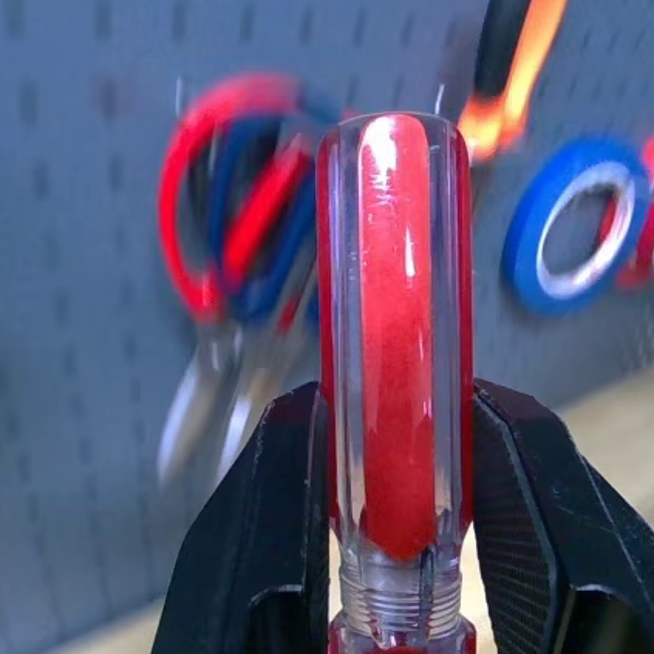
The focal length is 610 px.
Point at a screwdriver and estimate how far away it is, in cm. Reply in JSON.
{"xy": [395, 265], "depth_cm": 8.7}
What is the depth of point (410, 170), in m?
0.09
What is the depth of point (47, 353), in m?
0.23
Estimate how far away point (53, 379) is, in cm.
23.8
